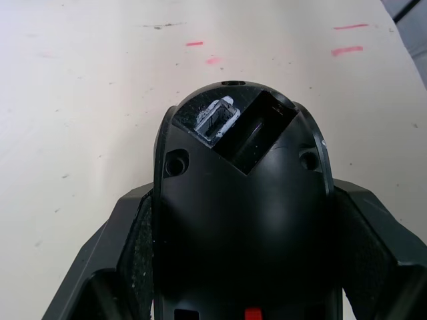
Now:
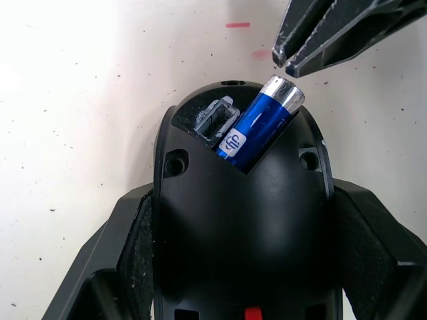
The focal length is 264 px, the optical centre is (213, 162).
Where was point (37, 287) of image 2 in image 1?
[56, 227]
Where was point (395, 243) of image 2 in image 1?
on the gripper
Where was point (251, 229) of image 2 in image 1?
moved
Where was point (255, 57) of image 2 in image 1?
[209, 64]
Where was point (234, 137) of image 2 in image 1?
moved
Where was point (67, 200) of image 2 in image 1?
[77, 166]
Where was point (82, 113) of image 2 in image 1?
[87, 108]
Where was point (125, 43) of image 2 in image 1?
[118, 62]
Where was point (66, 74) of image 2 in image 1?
[75, 84]
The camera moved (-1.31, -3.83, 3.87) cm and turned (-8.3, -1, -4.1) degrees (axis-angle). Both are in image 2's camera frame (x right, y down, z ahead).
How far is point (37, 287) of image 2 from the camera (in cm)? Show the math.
Match in image 1: (56, 227)
Lens distortion: small
With the camera's turn undone = (56, 227) rotated by (8.3, 1, 4.1) degrees = (63, 176)
Parallax in y = 176 - 287 = -111 px
Pixels from centre = 176 - 162 = 14 px
Depth = (focal length · move down - pixels from centre · move ahead) / parallax = (264 · (-3.83) - 14 · 3.87) / (-111) = (-1011.12 - 54.18) / (-111) = -1065.3 / (-111) = 9.6 cm
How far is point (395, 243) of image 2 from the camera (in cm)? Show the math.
Match in image 1: it moves with the camera, so can't triangulate
Estimated depth ≈ 5.8 cm
